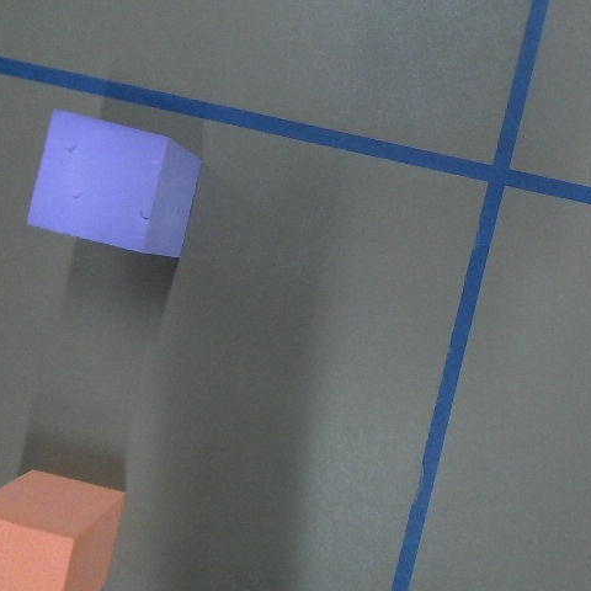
open gripper how much for the blue block (metres)? No need to be exact. -> around 0.08 metres
